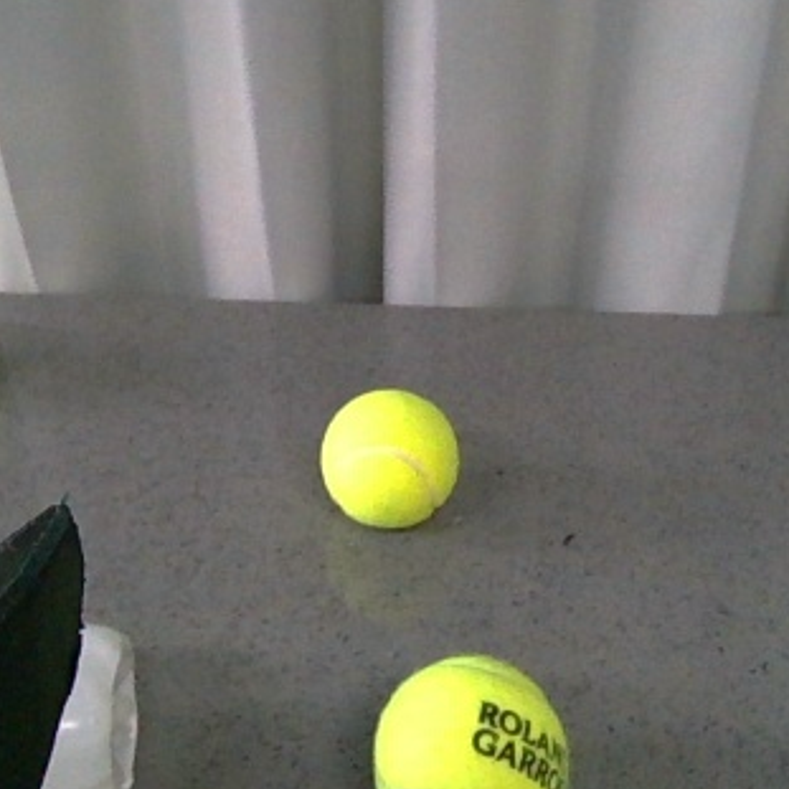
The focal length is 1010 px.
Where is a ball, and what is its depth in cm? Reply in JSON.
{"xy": [389, 455], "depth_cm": 48.0}
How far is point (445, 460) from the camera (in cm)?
49.3
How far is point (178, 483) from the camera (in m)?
0.542
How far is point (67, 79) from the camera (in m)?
0.660
